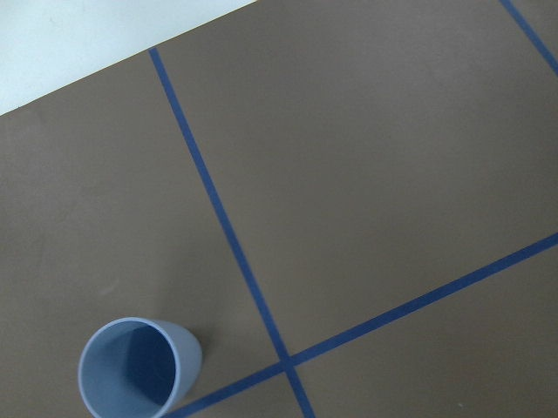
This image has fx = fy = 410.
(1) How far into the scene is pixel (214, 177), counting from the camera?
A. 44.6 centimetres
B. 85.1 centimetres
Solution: A
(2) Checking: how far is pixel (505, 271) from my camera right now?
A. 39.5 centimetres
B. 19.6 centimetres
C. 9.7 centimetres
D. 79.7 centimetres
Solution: A
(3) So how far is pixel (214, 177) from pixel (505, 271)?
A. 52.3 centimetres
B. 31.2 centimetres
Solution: B
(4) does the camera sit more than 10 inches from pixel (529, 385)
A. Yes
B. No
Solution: A
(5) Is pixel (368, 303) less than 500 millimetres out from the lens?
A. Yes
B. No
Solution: A
